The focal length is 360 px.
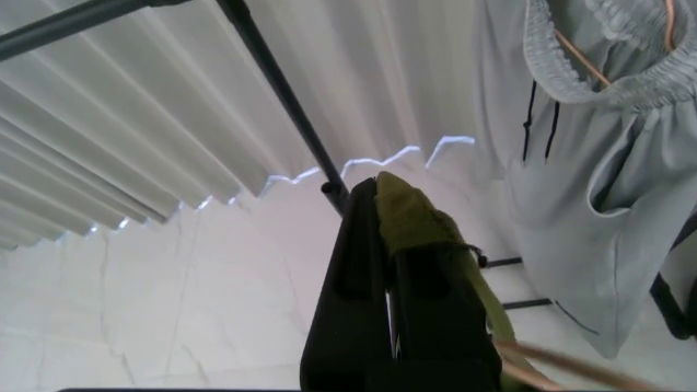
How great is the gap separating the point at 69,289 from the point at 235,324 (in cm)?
101.8

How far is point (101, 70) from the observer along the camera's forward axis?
1.06 m

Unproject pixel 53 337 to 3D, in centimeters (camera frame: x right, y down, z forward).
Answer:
(-135.8, 65.3, 159.2)

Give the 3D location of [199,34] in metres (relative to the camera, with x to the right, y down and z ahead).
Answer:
(-0.426, -0.462, 1.003)

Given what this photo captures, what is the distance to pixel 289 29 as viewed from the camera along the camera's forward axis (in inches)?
40.05

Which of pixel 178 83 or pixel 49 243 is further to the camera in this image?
pixel 49 243

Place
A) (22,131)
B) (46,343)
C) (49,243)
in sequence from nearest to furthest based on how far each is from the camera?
(22,131)
(46,343)
(49,243)

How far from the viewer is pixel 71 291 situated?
1719 mm

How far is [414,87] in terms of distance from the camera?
119.3 cm

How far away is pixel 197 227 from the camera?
170.3 cm

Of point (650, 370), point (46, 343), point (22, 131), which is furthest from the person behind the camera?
point (46, 343)

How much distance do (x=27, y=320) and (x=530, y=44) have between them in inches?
92.14

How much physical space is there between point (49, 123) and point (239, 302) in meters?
0.93

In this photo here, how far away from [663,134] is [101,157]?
5.406 feet

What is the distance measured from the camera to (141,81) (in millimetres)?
1114

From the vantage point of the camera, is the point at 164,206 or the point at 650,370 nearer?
the point at 650,370

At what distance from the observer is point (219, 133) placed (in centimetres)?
134.4

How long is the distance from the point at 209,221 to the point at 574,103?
1.61 metres

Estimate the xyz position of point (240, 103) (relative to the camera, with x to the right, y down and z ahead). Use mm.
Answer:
(-379, -323, 1233)

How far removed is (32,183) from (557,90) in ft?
6.27

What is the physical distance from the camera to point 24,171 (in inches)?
55.26

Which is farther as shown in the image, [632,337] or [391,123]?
[391,123]

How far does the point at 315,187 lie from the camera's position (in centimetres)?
160.8
